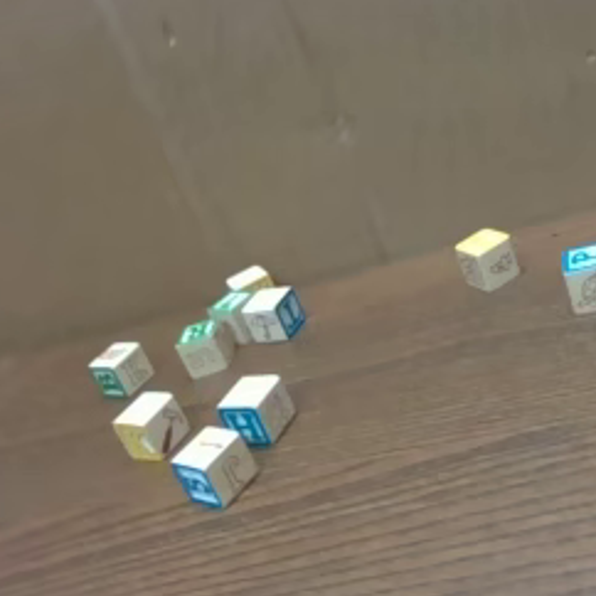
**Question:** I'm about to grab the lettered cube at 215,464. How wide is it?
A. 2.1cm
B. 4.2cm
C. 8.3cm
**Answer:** B.

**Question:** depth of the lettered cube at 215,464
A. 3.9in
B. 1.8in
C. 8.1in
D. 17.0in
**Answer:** D.

